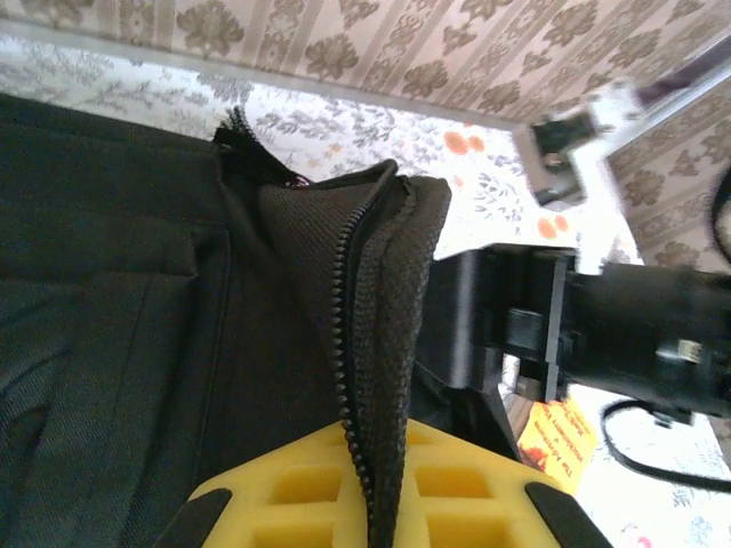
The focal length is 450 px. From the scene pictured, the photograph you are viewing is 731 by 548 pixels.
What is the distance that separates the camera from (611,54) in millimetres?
635

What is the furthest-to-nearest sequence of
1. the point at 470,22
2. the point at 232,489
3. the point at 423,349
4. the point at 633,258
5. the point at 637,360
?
the point at 633,258 > the point at 470,22 > the point at 423,349 > the point at 637,360 > the point at 232,489

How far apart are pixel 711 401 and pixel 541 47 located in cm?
57.0

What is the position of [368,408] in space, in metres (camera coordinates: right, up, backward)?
(0.000, -0.021, -0.071)

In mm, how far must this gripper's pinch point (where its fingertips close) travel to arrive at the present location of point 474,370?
106

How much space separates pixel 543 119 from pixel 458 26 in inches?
16.55

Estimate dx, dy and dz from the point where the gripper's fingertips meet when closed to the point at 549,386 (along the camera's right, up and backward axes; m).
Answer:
(0.068, -0.009, -0.078)

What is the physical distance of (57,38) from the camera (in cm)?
41.5

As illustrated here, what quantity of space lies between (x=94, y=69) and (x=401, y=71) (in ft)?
1.162

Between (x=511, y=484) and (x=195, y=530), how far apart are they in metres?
0.043

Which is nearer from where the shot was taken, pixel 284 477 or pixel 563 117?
pixel 284 477

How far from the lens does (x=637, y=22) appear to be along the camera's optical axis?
1.927 feet

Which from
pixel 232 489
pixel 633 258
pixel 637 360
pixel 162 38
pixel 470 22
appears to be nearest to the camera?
pixel 232 489

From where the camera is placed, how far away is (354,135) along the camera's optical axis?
54.0 cm

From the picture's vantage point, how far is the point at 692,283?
0.548ft

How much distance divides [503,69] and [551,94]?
0.409ft

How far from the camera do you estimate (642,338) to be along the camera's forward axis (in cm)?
16.7

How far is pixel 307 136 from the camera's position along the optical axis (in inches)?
19.96

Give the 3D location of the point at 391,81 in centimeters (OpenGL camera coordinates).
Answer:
(2.9, 26.1, -59.9)

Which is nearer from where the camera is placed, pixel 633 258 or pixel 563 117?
pixel 563 117

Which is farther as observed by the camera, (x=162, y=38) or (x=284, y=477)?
(x=162, y=38)

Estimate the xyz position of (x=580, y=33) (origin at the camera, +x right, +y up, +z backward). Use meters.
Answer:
(0.281, 0.320, -0.585)

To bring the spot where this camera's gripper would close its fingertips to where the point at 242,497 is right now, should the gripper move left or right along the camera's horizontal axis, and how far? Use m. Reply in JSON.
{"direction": "left", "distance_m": 0.020}

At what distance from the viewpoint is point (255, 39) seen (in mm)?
493

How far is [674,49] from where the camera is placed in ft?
2.150

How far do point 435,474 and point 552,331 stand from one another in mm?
112

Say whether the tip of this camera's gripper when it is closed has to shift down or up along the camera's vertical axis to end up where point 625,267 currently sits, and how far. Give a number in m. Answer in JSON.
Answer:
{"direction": "up", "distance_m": 0.037}
